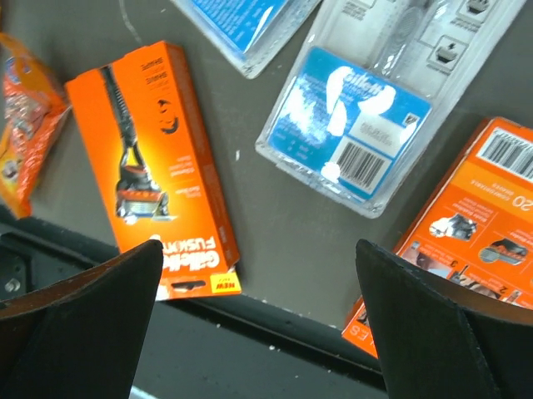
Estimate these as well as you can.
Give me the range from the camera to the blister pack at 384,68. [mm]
Maybe 205 millimeters.
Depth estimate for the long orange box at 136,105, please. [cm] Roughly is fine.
That's 24 centimeters.
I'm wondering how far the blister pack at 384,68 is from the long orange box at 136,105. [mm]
Roughly 178 millimeters in a straight line.
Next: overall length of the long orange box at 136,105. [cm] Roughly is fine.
I'd put the long orange box at 136,105 at 20 centimeters.
